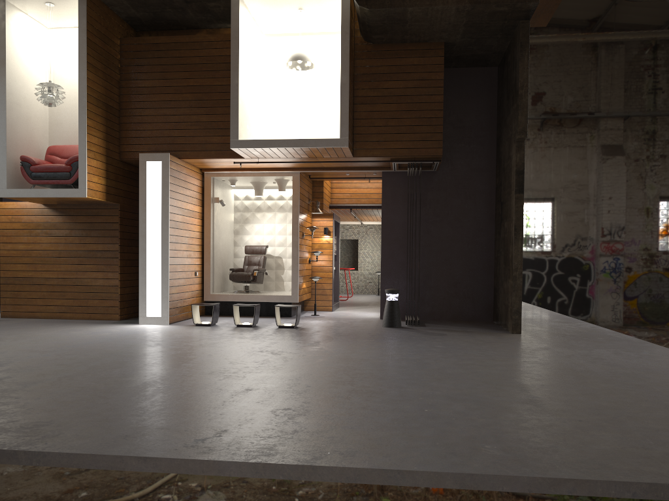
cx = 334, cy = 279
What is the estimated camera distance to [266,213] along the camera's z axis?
13654 mm

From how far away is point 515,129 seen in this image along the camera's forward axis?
31.5 feet

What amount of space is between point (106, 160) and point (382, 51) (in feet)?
17.5

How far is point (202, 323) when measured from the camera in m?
10.4

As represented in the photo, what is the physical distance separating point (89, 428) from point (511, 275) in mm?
7469

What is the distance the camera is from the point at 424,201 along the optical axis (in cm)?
1171

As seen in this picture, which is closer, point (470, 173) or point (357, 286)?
point (470, 173)

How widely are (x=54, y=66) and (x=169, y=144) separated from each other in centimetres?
277

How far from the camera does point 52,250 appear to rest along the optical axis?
36.7 feet

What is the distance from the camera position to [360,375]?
5943 mm

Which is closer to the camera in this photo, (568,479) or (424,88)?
(568,479)

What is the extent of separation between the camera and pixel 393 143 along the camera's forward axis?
408 inches

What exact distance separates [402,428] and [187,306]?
8.03 meters

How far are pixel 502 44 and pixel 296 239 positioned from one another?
208 inches

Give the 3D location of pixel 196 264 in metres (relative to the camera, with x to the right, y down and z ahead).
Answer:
(-2.82, -0.31, 11.88)

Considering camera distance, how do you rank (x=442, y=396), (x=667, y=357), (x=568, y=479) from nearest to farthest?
(x=568, y=479), (x=442, y=396), (x=667, y=357)

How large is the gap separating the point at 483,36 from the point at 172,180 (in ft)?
19.8

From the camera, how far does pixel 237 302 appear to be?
12264mm

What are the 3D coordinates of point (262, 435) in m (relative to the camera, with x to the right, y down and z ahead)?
(-0.48, 1.04, 3.86)

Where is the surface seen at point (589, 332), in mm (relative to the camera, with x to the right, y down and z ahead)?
(4394, 914, 9966)

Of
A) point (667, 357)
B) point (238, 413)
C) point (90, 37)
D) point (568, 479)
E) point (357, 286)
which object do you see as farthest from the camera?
point (357, 286)

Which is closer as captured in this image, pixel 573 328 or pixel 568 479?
pixel 568 479

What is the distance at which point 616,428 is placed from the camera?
13.5 ft
